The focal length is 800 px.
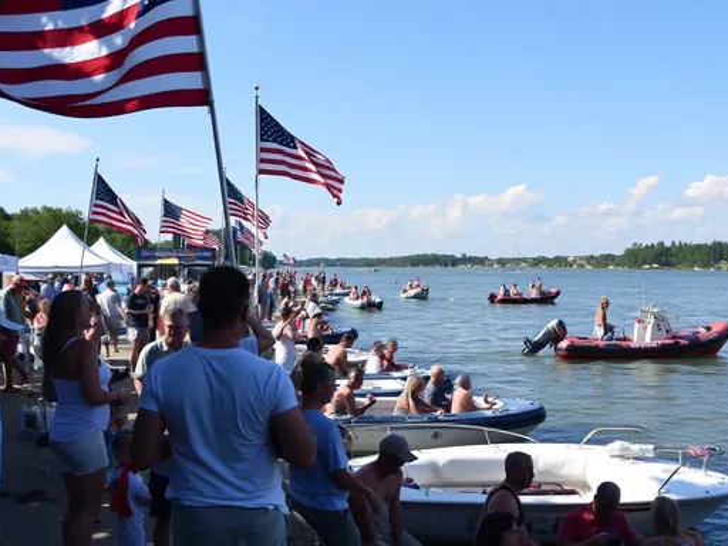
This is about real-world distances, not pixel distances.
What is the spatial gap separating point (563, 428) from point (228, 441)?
14.8 meters

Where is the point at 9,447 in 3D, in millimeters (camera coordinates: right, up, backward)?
(-3971, -1950, -8998)

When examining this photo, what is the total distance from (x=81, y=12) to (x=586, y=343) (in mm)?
24352

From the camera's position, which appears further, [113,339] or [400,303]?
[400,303]

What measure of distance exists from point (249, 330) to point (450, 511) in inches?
127

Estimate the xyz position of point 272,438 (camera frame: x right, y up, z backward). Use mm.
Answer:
(-327, -591, -2861)

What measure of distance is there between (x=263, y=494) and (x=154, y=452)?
0.42 metres

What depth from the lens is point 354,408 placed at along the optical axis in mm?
11399

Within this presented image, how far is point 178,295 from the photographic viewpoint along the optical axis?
6524mm

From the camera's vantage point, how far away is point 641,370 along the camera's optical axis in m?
25.7

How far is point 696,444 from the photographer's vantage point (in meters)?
15.2

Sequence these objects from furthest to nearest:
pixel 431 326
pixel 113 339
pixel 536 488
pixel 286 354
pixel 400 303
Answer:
1. pixel 400 303
2. pixel 431 326
3. pixel 113 339
4. pixel 286 354
5. pixel 536 488

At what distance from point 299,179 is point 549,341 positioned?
17910mm

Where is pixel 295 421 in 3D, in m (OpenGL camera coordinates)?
(-0.24, -0.52, -2.81)

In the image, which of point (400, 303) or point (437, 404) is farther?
point (400, 303)

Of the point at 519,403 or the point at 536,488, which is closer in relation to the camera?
the point at 536,488

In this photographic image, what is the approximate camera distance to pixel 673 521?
20.0 feet

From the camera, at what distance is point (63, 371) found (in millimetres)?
4525

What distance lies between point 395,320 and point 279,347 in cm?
3911

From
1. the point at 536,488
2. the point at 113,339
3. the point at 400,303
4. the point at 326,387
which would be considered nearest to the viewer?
the point at 326,387

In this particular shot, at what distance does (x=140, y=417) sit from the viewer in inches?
113

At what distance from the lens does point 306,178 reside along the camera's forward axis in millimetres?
13388

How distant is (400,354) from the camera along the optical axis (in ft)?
102
